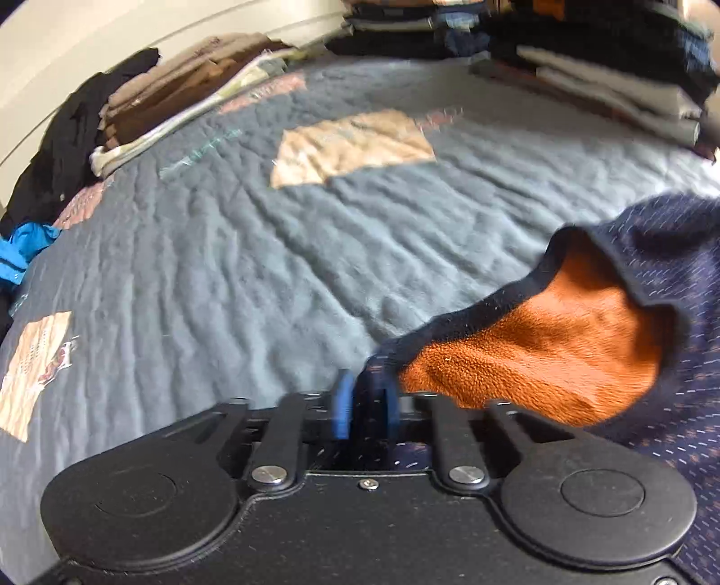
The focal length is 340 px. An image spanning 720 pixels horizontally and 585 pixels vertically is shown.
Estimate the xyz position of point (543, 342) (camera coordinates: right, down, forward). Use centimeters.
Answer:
(9.5, 2.5, 16.4)

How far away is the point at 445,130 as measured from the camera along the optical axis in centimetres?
35.6

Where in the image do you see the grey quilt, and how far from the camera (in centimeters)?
[270,270], 25.2 centimeters

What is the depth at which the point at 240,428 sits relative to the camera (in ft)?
0.263

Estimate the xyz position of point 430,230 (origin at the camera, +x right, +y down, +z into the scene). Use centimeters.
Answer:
(4.7, -5.0, 24.7)

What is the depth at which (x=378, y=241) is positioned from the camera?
24.8 cm

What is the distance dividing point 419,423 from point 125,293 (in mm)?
328

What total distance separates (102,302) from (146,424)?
0.624 feet

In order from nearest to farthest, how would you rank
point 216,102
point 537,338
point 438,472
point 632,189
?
point 438,472 < point 537,338 < point 632,189 < point 216,102

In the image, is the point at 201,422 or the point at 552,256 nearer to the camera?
the point at 201,422

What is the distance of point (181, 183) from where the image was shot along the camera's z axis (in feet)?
1.402

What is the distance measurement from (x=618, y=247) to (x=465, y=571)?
218 mm

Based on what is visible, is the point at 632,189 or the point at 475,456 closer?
the point at 475,456

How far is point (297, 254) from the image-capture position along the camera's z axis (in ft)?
0.846

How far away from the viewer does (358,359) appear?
187 millimetres

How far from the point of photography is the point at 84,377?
8.52 inches

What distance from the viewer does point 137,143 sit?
0.621m

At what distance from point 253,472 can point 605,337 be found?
0.612 ft
